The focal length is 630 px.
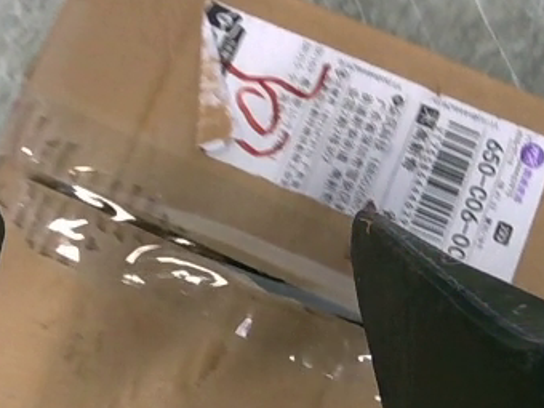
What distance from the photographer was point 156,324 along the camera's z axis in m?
0.201

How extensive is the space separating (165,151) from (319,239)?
0.058 meters

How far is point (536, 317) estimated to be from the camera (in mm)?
90

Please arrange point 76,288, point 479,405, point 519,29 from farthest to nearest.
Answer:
point 519,29 > point 76,288 > point 479,405

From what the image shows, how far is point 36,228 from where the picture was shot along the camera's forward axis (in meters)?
0.199

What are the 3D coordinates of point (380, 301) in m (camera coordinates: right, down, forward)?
(0.021, 0.019, 0.131)

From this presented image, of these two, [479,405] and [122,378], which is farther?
[122,378]

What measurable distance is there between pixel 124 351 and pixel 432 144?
0.121 metres

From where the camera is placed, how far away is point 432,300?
0.334 ft

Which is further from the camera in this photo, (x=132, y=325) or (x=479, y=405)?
(x=132, y=325)

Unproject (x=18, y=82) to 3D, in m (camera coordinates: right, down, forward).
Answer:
(-0.165, -0.079, 0.388)

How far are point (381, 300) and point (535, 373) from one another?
5.7 cm

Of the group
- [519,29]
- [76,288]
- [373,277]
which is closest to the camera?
[373,277]

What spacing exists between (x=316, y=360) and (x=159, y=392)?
0.050 m

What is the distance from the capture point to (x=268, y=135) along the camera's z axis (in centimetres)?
20.8

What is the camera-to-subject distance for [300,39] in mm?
213

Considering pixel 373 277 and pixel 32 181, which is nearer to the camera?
pixel 373 277

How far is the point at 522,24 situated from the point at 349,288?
28.9cm

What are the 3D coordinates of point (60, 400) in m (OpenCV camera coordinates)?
(-0.068, 0.063, 0.198)

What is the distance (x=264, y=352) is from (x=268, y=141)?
2.66 inches

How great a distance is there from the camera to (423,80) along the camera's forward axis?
0.216 metres

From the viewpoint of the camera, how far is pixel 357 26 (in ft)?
0.710

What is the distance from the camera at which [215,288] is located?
20.3 centimetres
